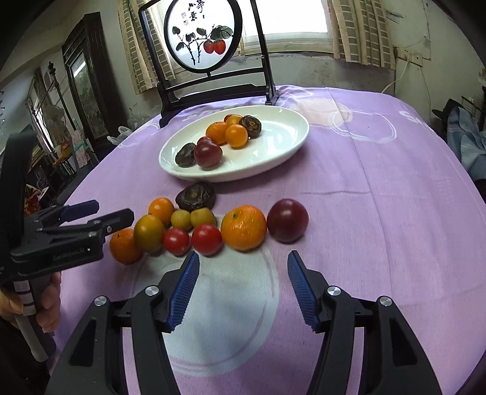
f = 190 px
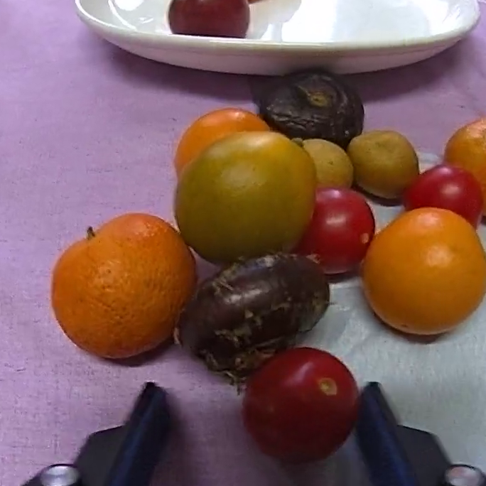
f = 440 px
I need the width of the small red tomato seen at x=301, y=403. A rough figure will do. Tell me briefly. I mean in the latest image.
0.03 m wide.
